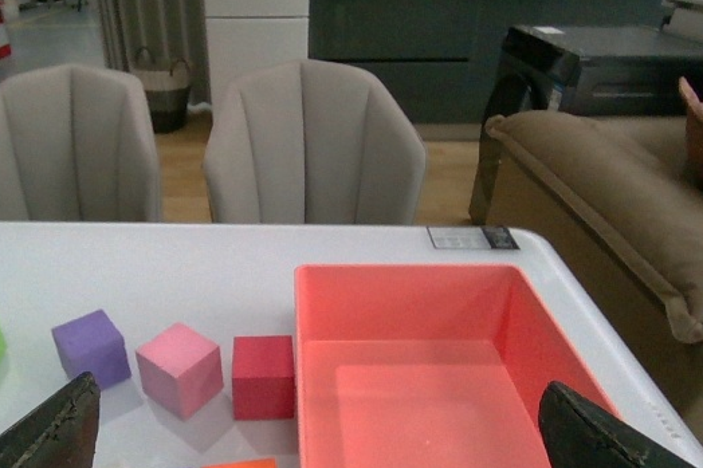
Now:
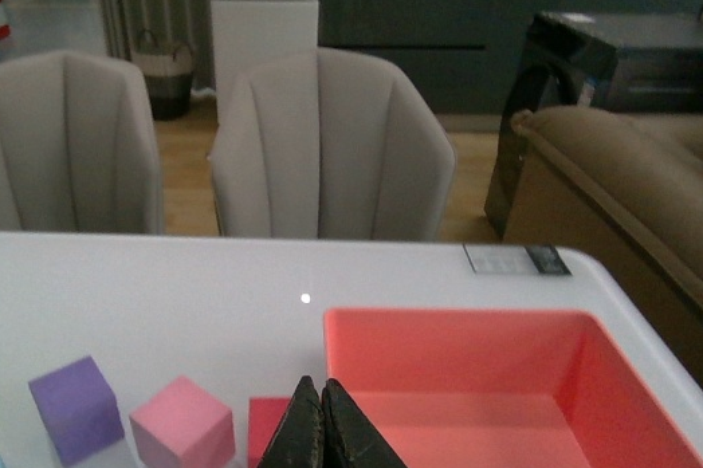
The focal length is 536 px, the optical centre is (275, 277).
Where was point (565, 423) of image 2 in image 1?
[500, 360]
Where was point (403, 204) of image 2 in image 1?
[379, 198]
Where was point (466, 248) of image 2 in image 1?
[429, 229]
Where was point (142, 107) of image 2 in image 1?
[143, 115]
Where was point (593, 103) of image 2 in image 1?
[561, 108]
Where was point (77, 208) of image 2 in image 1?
[83, 207]
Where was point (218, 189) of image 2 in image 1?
[210, 185]
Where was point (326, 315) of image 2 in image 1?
[296, 271]
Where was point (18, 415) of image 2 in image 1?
[40, 361]
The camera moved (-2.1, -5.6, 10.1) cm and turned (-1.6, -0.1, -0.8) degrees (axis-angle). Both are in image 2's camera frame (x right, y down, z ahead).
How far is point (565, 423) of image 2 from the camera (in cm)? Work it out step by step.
In image 1: (500, 360)
Lens distortion: small
Corrected for the turn = (500, 360) rotated by (1.6, 0.1, 0.8) degrees = (499, 348)
Shift in y = 348 - 423 = -75 px
Pixels from centre = 348 - 277 = 71 px
Depth = (focal length * move down - pixels from centre * move ahead) / shift = (536 * (-5.6) - 71 * 10.1) / (-75) = (-3001.6 - 717.1) / (-75) = -3718.7 / (-75) = 49.6 cm
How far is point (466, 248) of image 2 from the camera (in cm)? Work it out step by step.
In image 1: (429, 229)
Lens distortion: small
Corrected for the turn = (429, 229) rotated by (1.6, 0.1, 0.8) degrees = (431, 216)
Shift in x = 431 - 466 = -35 px
Pixels from centre = 431 - 275 = 156 px
Depth = (focal length * move right - pixels from centre * move ahead) / shift = (536 * (-2.1) - 156 * 10.1) / (-35) = (-1125.6 - 1575.6) / (-35) = -2701.2 / (-35) = 77.2 cm
